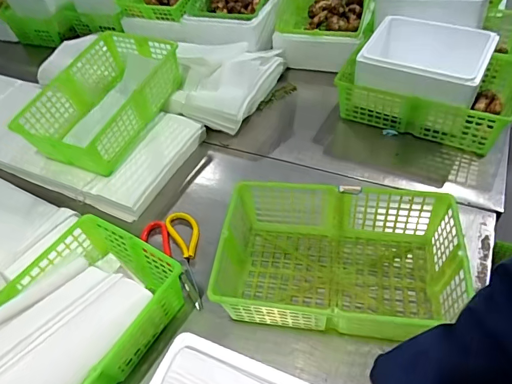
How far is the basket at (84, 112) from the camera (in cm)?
89.8
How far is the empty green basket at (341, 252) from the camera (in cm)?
62.7
